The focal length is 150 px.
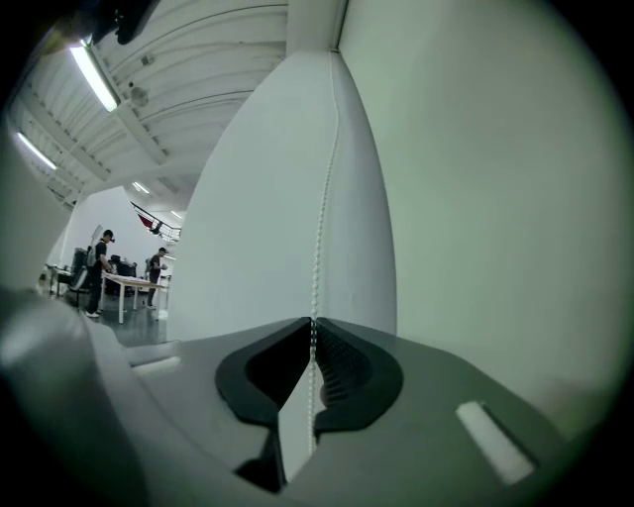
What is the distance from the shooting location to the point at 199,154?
1373 millimetres

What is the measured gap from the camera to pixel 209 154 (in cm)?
139.3

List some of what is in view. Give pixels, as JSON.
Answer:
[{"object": "bead chain", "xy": [320, 228]}]
